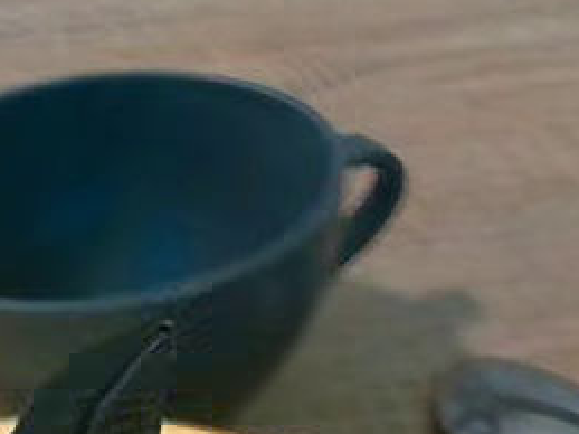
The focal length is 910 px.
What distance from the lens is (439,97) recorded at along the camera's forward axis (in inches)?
14.05

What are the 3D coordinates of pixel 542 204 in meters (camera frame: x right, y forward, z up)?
(0.081, 0.285, 0.004)

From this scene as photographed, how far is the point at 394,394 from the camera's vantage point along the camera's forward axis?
206mm

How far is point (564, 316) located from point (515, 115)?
129 millimetres

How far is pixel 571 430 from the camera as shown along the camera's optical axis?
179 mm

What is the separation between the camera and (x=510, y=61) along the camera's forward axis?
0.390 metres

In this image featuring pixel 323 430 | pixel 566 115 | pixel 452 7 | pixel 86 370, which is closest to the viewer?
pixel 86 370

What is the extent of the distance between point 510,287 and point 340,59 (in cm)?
17.5

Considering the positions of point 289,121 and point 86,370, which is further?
point 289,121

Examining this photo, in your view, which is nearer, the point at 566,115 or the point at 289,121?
the point at 289,121

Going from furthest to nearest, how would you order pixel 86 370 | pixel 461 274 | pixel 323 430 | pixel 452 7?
pixel 452 7
pixel 461 274
pixel 323 430
pixel 86 370

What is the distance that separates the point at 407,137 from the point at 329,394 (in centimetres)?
14.4

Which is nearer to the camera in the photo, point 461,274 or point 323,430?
point 323,430

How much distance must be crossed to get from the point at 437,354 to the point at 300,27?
241 millimetres

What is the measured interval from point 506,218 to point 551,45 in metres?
0.159

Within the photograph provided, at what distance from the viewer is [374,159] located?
23.8 cm

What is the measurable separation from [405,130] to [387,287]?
10.2cm

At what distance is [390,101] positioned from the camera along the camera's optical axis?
353mm

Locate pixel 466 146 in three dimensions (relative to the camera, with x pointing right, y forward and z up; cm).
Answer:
(6.3, 32.1, 2.6)

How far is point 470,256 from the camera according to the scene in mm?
259

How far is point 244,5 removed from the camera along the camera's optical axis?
1.479ft

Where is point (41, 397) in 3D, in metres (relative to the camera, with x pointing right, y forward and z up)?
(-0.023, 0.086, -0.017)

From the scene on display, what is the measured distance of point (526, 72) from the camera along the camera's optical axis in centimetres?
37.9
